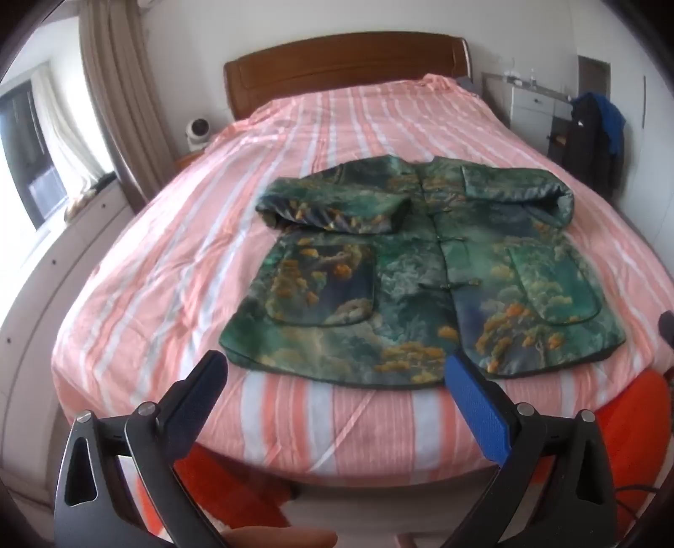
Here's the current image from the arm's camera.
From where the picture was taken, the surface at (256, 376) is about 29.6 cm away.
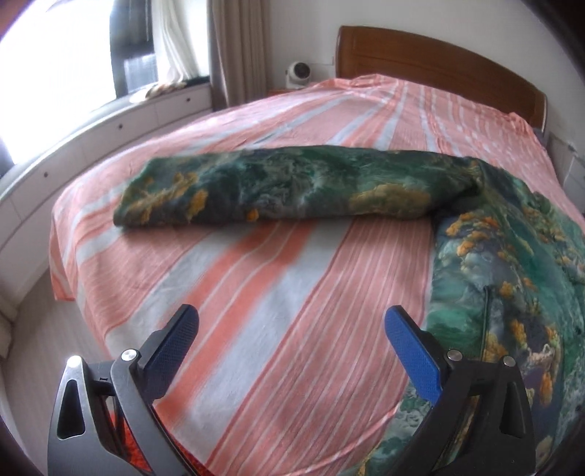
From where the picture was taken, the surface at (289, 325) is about 13.9 cm away.
